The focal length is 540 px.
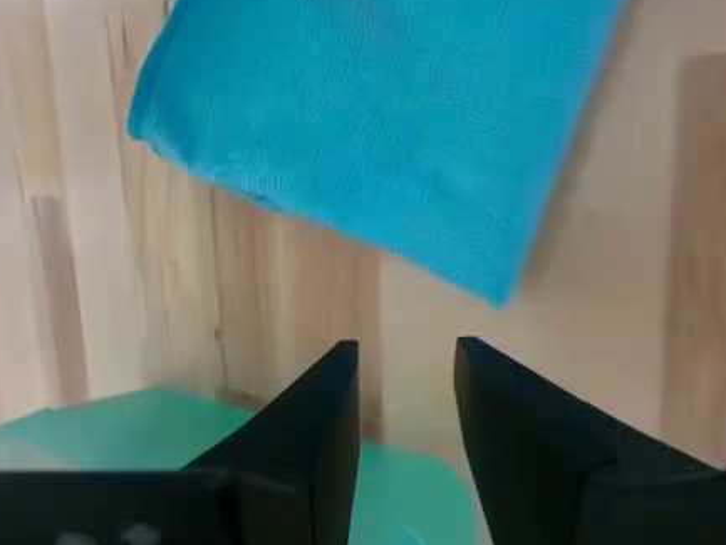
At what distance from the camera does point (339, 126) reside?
18.0 centimetres

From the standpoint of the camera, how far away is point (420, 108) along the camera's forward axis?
167 millimetres

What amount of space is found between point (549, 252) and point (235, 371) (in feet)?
0.442

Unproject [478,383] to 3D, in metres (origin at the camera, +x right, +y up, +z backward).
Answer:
(0.019, -0.018, -0.088)

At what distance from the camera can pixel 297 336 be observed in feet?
0.684

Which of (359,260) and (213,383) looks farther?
(213,383)

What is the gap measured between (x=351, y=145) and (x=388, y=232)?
3.1 cm

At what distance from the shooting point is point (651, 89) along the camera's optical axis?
143mm

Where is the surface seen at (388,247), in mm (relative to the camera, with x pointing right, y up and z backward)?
(8, 8, -180)

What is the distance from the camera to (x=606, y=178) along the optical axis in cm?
15.1

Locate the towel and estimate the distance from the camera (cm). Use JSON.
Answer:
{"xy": [383, 113], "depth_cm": 17.3}

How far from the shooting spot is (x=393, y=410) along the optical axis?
0.636 ft

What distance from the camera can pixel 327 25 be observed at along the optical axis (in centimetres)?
17.8

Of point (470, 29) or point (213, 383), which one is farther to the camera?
point (213, 383)

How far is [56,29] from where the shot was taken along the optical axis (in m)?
0.246

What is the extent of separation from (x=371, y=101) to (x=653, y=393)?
12.1cm

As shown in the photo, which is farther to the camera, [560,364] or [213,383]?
[213,383]

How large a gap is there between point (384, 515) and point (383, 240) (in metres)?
0.087
